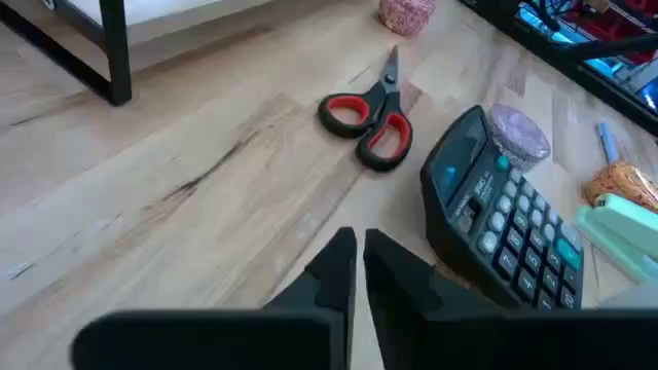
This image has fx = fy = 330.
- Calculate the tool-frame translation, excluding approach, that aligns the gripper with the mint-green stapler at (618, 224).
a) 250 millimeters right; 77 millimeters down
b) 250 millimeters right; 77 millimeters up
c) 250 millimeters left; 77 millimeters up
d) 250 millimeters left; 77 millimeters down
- a
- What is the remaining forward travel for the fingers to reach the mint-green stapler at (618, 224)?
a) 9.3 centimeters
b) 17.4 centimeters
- b
